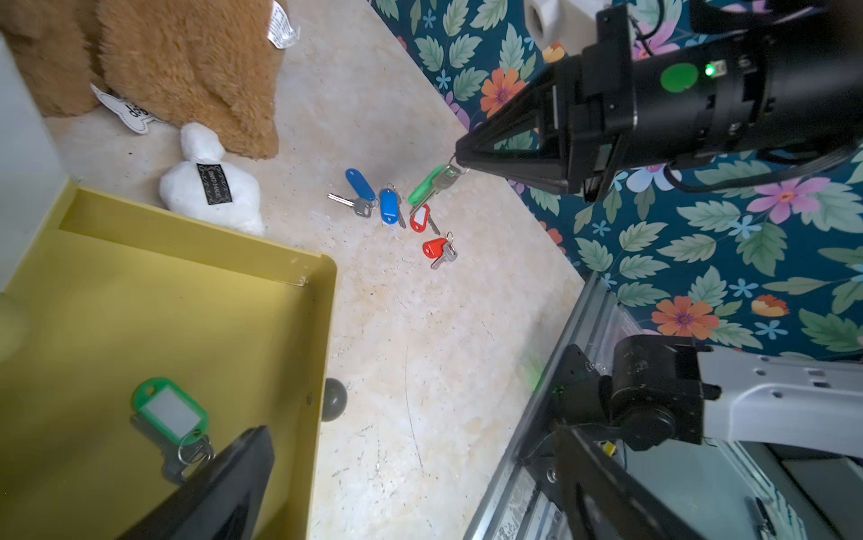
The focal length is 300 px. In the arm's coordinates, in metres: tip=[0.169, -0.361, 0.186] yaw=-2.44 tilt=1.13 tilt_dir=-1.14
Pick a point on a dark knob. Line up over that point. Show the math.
Dark knob: pixel (334, 397)
Where the gripper would land: (318, 464)
Error right in the picture ≈ 0.008 m
Error up in the picture ≈ 0.040 m
Picture right, in the arm's axes = (cos(yaw), sin(yaw)) = (cos(-2.44), sin(-2.44)) = (-0.764, -0.645)
Picture up, in the arm's axes = (-sin(yaw), cos(yaw)) = (0.645, -0.764)
Move = error right · picture right + error up · picture up = 0.008 · (-0.764, -0.645) + 0.040 · (0.645, -0.764) = (0.020, -0.036) m
Goal = tip + move = (0.169, -0.361) + (0.020, -0.036) = (0.189, -0.397) m
Distance to move = √(0.020² + (-0.036)²) = 0.041 m
Lined up already (within 0.02 m)? 0.041 ≥ 0.02, so no
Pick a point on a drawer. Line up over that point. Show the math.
Drawer: pixel (196, 243)
Where the gripper would land: (318, 464)
Error right in the picture ≈ -0.109 m
Error up in the picture ≈ 0.127 m
Picture right, in the arm's axes = (cos(yaw), sin(yaw)) = (cos(-2.44), sin(-2.44)) = (-0.764, -0.645)
Picture up, in the arm's axes = (-sin(yaw), cos(yaw)) = (0.645, -0.764)
Move = error right · picture right + error up · picture up = -0.109 · (-0.764, -0.645) + 0.127 · (0.645, -0.764) = (0.165, -0.027) m
Goal = tip + move = (0.169, -0.361) + (0.165, -0.027) = (0.334, -0.388) m
Distance to move = √(0.165² + (-0.027)²) = 0.167 m
Lined up already (within 0.02 m)? 0.167 ≥ 0.02, so no
